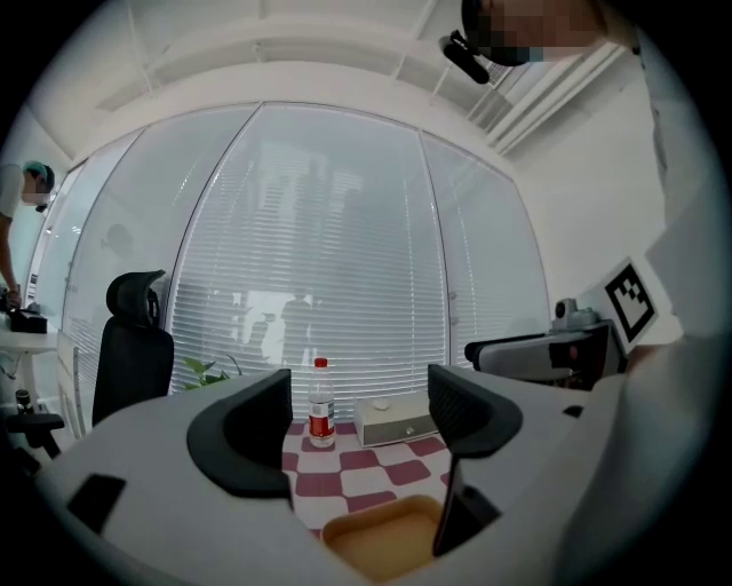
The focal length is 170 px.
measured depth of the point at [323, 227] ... 61.9 centimeters
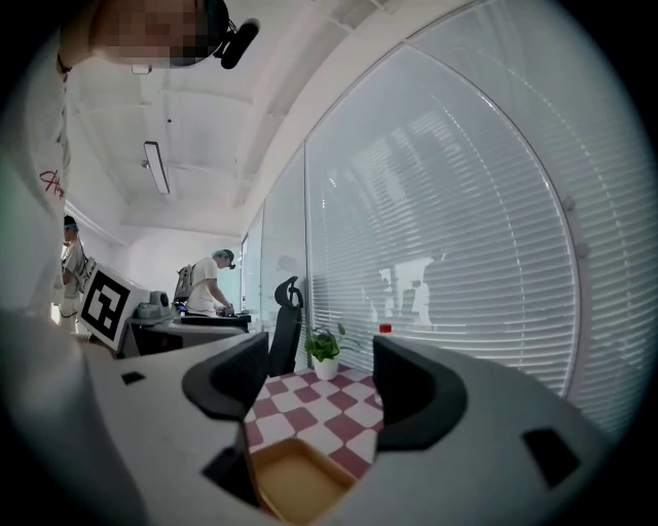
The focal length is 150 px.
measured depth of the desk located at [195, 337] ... 10.0 centimeters
